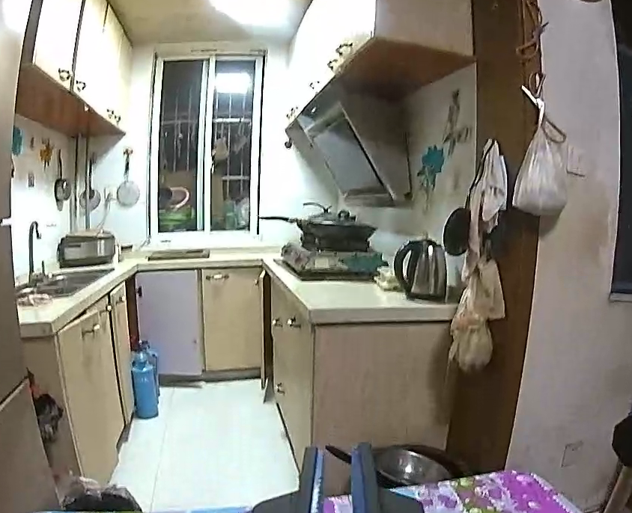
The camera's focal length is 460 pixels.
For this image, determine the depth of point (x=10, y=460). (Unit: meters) 0.701
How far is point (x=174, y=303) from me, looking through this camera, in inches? 105.6
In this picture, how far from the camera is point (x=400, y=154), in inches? 80.0
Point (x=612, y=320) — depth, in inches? 51.7
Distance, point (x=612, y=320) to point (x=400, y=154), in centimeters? 114.9
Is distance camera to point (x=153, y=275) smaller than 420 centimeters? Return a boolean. True
